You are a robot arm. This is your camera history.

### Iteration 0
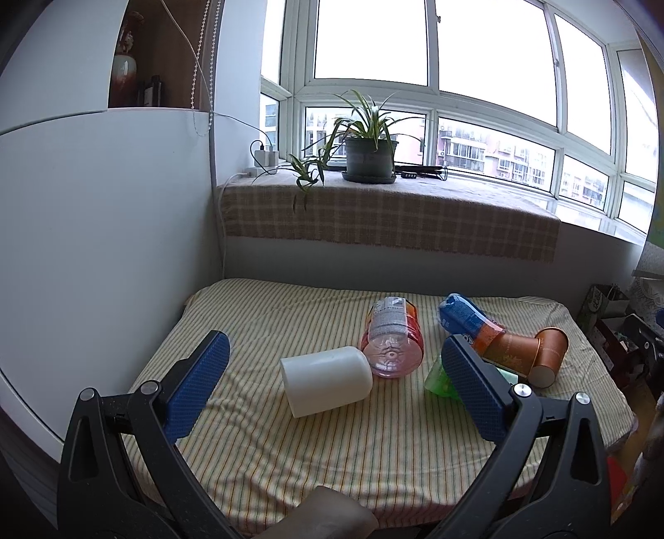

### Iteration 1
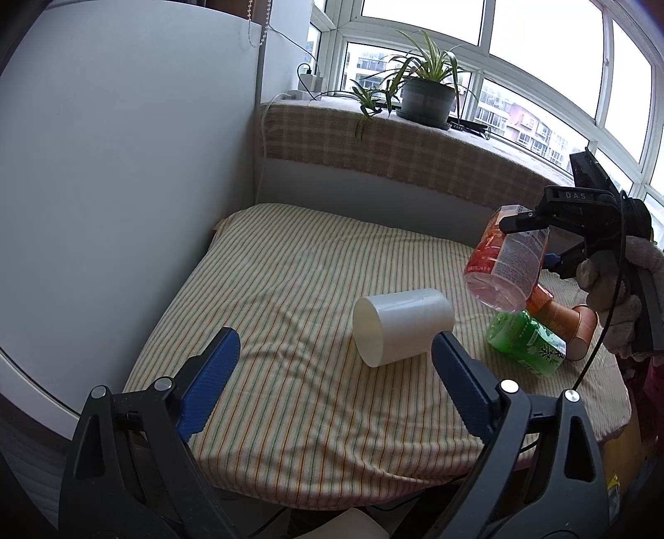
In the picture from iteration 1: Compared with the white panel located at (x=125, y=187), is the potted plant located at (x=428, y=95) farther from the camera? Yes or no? Yes.

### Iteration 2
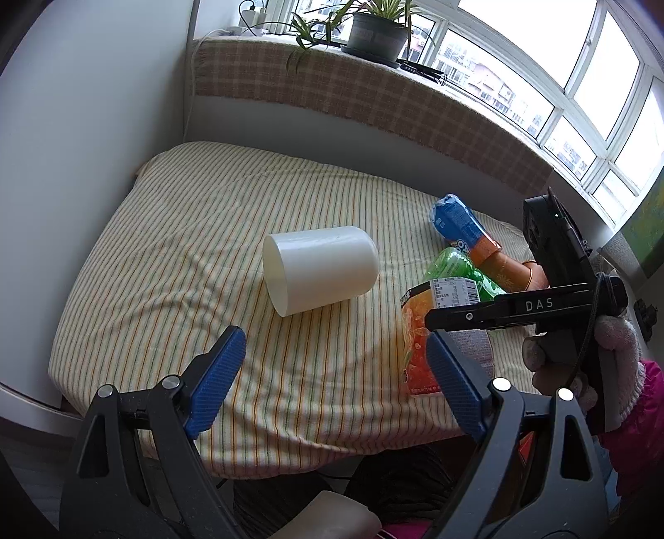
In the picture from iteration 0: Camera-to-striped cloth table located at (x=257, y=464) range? 201 mm.
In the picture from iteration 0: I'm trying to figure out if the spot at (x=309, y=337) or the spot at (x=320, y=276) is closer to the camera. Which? The spot at (x=309, y=337).
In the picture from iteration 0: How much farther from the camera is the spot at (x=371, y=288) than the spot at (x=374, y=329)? 322 mm.
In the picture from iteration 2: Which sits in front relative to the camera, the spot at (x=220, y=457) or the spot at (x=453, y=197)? The spot at (x=220, y=457).
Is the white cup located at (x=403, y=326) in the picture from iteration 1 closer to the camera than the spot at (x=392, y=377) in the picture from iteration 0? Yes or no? Yes.
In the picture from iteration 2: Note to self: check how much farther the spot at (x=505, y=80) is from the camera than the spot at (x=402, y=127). 403 mm.
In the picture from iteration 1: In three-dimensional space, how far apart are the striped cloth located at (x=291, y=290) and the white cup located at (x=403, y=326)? 159 mm.
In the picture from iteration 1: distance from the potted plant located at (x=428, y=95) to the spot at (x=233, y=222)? 523 mm.
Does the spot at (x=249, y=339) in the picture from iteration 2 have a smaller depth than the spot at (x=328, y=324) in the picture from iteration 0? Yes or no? Yes.
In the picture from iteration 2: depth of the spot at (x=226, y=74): 375 mm.
